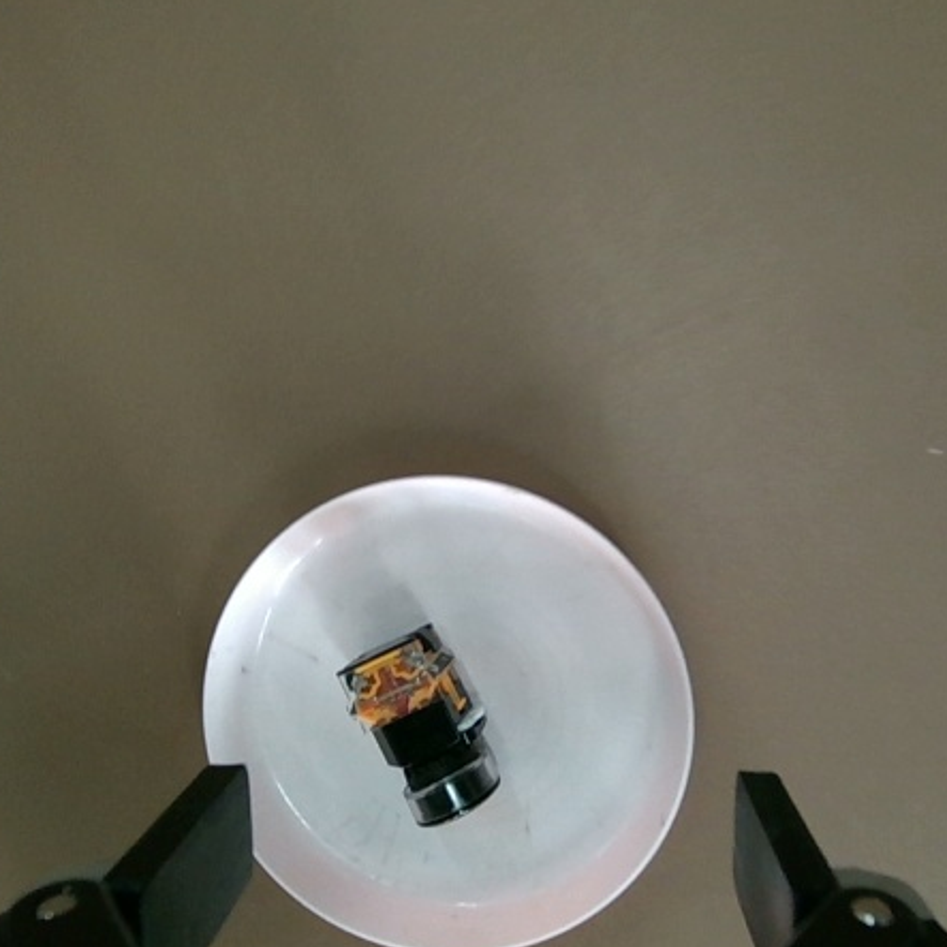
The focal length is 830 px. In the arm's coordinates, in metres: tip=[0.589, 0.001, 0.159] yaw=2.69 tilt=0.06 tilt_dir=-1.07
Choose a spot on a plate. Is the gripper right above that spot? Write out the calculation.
Plate: pixel (556, 627)
Spot straight below the gripper: (543, 617)
Error right in the picture ≈ 0.005 m
Error up in the picture ≈ -0.004 m
Picture right, in the arm's axes = (cos(yaw), sin(yaw)) = (cos(2.69), sin(2.69)) = (-0.900, 0.436)
Picture up, in the arm's axes = (-sin(yaw), cos(yaw)) = (-0.436, -0.900)
Move = error right × picture right + error up × picture up = 0.005 × (-0.900, 0.436) + (-0.004) × (-0.436, -0.900) = (-0.003, 0.006) m
New position = tip + move = (0.589, 0.001) + (-0.003, 0.006) = (0.586, 0.007) m
Distance to move = √((-0.003)² + 0.006²) = 0.007 m
Lined up (within 0.02 m)? 0.007 < 0.02, so yes
